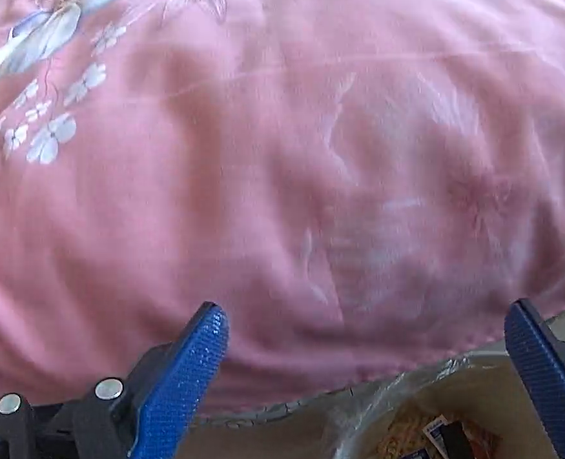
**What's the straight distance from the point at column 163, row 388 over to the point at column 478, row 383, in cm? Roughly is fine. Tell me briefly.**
Close to 42 cm.

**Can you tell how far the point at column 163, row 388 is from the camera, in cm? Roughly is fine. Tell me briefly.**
Close to 8 cm.

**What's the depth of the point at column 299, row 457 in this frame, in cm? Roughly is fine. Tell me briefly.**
It's 57 cm away.

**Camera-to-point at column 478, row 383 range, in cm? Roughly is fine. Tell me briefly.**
39 cm or so.

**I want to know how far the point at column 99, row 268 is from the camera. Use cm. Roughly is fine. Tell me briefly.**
Approximately 15 cm.

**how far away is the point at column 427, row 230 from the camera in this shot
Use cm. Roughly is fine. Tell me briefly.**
About 15 cm.

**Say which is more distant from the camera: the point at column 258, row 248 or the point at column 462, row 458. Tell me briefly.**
The point at column 462, row 458 lies farther out.

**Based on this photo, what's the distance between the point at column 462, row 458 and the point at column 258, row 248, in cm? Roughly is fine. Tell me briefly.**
Best guess: 49 cm.

